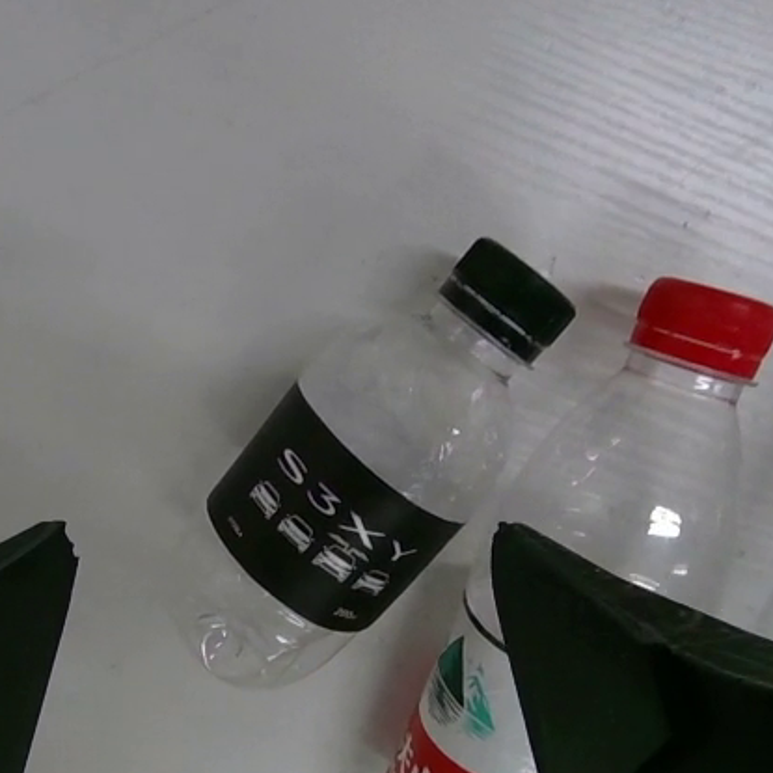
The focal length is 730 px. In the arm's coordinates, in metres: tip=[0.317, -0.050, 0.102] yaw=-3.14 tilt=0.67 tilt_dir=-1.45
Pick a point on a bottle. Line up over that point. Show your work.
Bottle: pixel (379, 455)
Where the gripper would land: (295, 494)
Gap right in the picture ≈ 0.020 m
Gap up in the picture ≈ 0.010 m
Picture right, in the arm's axes = (cos(yaw), sin(yaw)) = (cos(-3.14), sin(-3.14)) = (-1.000, -0.002)
Picture up, in the arm's axes = (-sin(yaw), cos(yaw)) = (0.002, -1.000)
Move = gap right × picture right + gap up × picture up = 0.020 × (-1.000, -0.002) + 0.010 × (0.002, -1.000) = (-0.020, -0.010) m
New position = tip + move = (0.317, -0.050) + (-0.020, -0.010) = (0.297, -0.060) m
Length of the move = √((-0.020)² + (-0.010)²) = 0.022 m
Lined up to begin with (within 0.02 m)? 0.022 ≥ 0.02, so no
